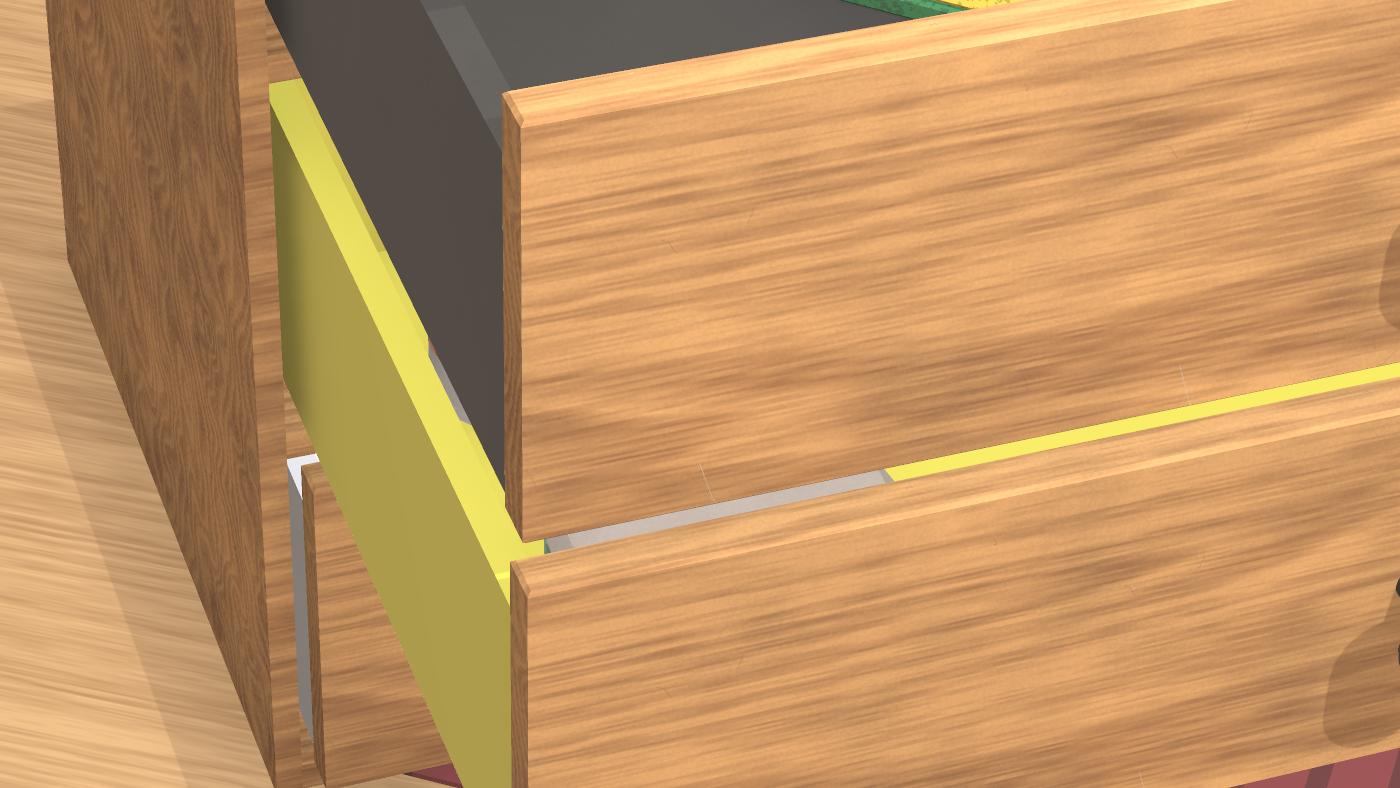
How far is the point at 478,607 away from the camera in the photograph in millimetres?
922

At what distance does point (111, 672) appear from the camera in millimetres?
1181

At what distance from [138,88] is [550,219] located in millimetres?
350

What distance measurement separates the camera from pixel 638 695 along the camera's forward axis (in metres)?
0.895

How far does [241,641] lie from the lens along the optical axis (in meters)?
1.151

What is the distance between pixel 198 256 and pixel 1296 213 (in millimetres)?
334

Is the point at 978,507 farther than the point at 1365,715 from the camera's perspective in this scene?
No

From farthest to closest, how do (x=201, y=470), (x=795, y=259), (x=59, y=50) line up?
1. (x=59, y=50)
2. (x=201, y=470)
3. (x=795, y=259)

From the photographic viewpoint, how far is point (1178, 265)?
87.7 cm

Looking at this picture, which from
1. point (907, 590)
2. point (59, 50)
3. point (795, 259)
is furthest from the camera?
point (59, 50)

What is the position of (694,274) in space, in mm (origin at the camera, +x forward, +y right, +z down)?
(835, -1, -23)

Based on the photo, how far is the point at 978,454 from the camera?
1.067 m

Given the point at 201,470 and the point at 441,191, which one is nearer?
the point at 441,191

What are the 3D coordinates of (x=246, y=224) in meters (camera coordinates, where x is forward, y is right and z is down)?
(1.027, -0.109, -0.041)

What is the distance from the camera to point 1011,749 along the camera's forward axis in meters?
0.944

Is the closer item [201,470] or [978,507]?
[978,507]

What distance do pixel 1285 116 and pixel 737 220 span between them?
0.117 metres

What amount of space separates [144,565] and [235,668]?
6.2cm

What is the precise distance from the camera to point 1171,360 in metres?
0.893

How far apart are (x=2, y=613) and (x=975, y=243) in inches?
17.12

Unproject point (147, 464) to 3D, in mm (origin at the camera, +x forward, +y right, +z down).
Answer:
(1252, -161, 21)

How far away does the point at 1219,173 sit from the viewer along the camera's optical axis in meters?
0.866

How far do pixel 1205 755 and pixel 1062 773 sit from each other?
0.117 feet
